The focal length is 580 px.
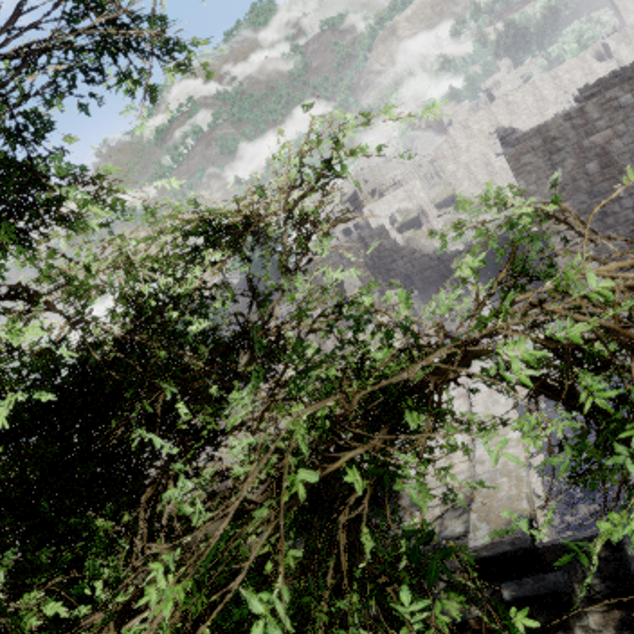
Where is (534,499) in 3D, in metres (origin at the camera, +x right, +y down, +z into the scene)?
(4.84, 4.10, 14.77)

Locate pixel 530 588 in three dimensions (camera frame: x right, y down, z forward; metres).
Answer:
(1.67, 2.16, 5.27)

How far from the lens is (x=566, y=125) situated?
858 inches

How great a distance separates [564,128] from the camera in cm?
2184

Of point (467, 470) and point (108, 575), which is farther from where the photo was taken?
point (467, 470)

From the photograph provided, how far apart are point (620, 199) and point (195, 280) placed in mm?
20973

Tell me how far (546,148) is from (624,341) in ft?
73.4

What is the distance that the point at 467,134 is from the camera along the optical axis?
68.9 meters

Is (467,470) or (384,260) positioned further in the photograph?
(384,260)

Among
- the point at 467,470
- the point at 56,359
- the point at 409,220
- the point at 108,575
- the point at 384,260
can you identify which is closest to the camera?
the point at 108,575

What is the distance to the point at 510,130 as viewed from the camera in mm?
23530

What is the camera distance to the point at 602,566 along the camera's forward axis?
5430 millimetres

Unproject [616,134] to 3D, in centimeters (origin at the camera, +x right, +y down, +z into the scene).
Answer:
(1039, -660, 2162)

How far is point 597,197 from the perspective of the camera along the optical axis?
880 inches

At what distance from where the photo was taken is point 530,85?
65247mm

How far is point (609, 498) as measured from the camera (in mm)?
13973

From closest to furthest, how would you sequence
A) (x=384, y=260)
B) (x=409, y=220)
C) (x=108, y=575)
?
(x=108, y=575) < (x=384, y=260) < (x=409, y=220)

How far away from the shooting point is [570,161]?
22.2 metres

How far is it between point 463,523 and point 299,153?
1257 centimetres

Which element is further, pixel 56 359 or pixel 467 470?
pixel 467 470

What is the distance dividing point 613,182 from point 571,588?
20.2 meters

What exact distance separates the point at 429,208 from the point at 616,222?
168 feet

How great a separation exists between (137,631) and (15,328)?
4.96ft
